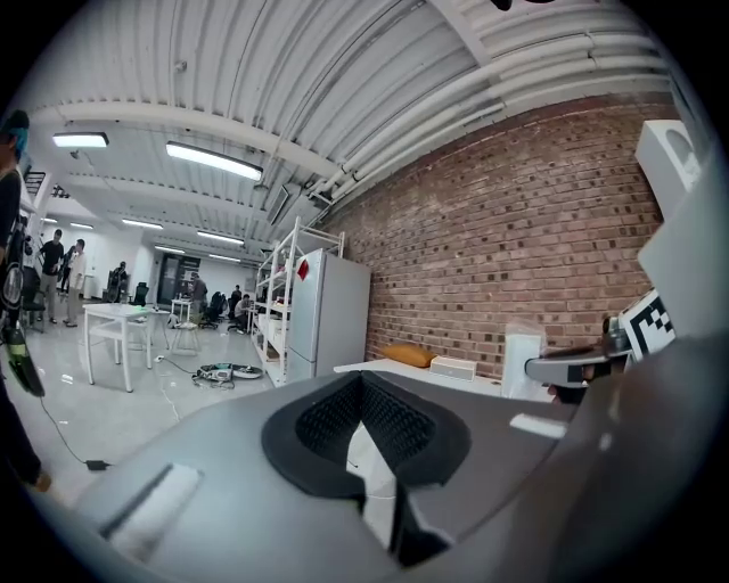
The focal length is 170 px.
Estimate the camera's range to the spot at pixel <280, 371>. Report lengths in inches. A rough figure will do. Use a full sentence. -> From where the picture was taken, the spot at pixel <280, 371> is about 60 in away.
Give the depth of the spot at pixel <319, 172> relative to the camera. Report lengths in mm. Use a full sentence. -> The estimated depth of the spot at pixel <319, 172> from the camera is 1864 mm.
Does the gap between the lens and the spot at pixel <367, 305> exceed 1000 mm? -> yes
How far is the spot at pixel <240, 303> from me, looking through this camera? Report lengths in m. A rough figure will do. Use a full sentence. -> The spot at pixel <240, 303> has a depth from the camera of 4.61 m.
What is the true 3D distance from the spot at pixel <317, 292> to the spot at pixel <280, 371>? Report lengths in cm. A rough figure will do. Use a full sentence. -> A straight line from the spot at pixel <317, 292> to the spot at pixel <280, 371> would be 98 cm long.
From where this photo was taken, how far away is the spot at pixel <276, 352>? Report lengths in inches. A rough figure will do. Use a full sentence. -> The depth of the spot at pixel <276, 352> is 96 in.
